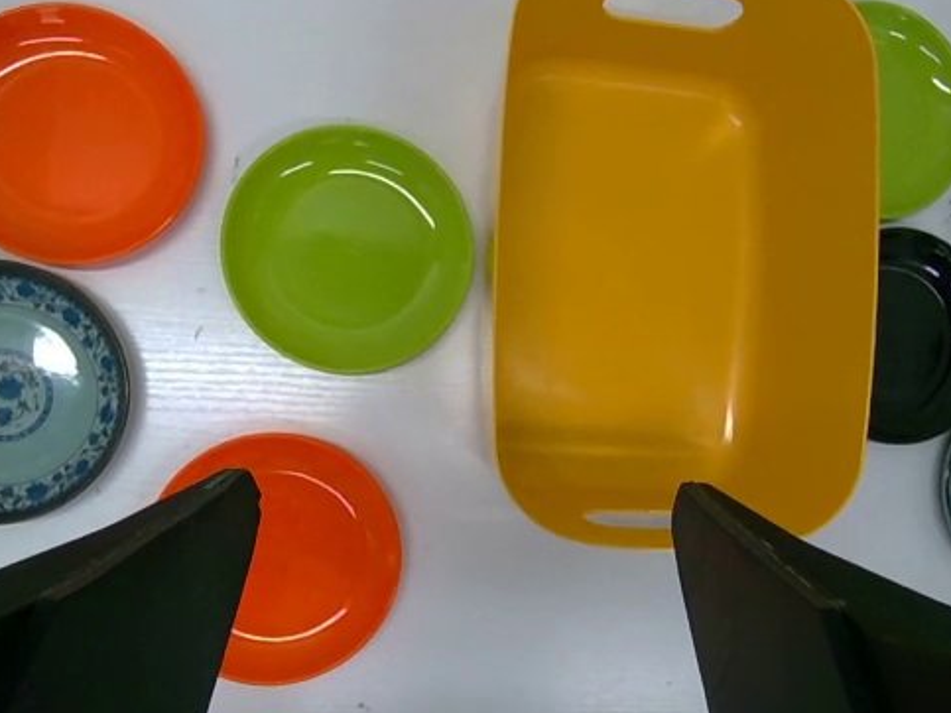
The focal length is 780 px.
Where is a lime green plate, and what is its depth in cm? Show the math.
Position in the image: (928, 101)
Edges: (910, 11), (931, 201)
Size in the image = √((931 − 910)² + (201 − 11)²) = 191 px
True size ≈ 13.2 cm
Distance = focal length × true size ÷ size in the image = 780 × 13.2 ÷ 191 = 53.9 cm
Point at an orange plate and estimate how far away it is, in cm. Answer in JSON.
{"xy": [62, 113], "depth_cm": 45.2}
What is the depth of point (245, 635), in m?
0.468
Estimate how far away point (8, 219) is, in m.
0.443
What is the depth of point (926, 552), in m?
0.553
